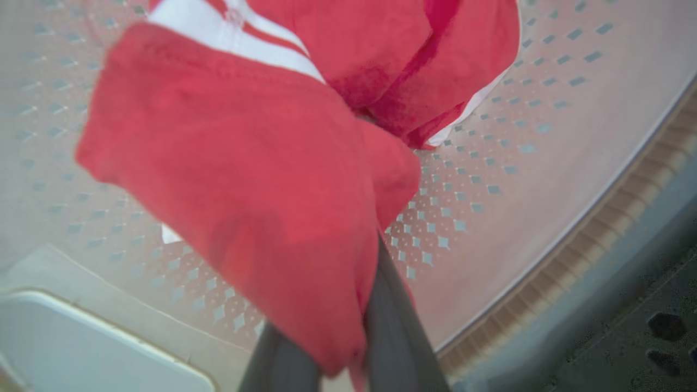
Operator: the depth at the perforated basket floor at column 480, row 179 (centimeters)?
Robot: About 12.1 cm.
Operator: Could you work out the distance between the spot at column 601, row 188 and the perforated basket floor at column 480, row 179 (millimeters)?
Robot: I get 47 mm.
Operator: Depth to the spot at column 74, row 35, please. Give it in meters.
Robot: I'd say 0.132 m.
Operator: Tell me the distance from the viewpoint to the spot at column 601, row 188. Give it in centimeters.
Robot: Somewhere near 7.8 cm.
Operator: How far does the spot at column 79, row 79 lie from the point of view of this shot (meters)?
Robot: Maybe 0.144 m.
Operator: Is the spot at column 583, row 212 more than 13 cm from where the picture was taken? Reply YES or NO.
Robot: NO
